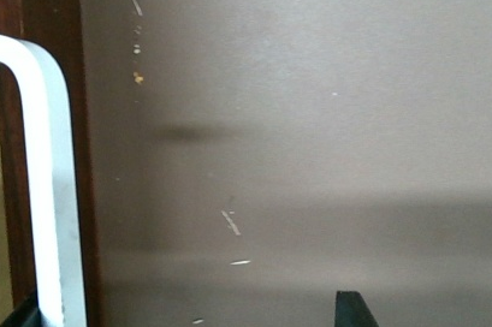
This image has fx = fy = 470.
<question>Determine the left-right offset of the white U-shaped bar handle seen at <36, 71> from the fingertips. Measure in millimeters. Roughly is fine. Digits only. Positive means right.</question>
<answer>-44</answer>
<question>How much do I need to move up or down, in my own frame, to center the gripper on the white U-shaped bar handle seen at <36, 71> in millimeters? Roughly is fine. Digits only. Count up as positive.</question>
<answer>+80</answer>
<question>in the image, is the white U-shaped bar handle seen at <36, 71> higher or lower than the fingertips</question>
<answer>higher</answer>
